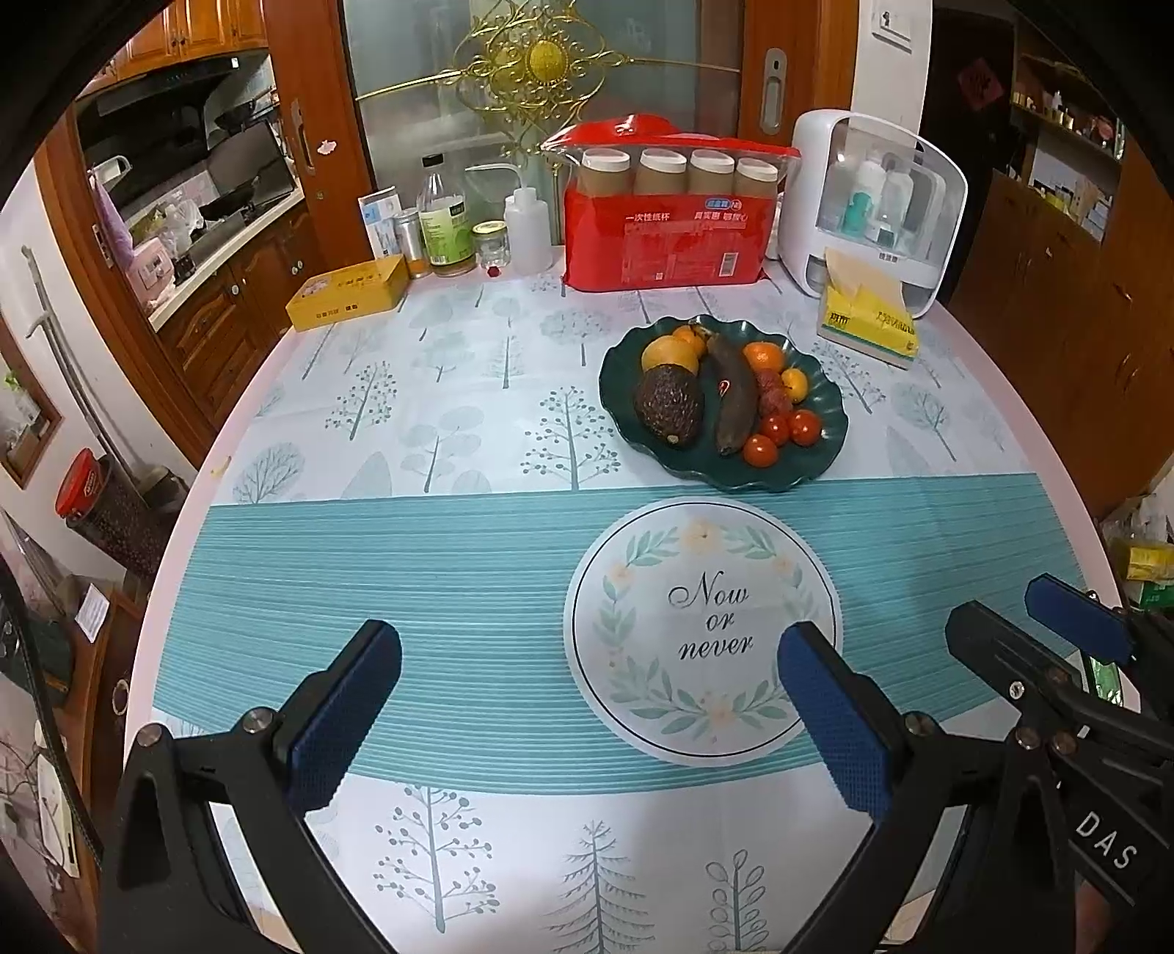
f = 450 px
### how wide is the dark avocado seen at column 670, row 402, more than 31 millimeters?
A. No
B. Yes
B

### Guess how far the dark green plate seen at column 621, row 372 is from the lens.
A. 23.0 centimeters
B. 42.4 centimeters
B

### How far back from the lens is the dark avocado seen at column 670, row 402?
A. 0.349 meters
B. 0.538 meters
A

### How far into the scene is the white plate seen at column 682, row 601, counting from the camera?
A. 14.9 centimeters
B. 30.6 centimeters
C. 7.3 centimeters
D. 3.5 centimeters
B

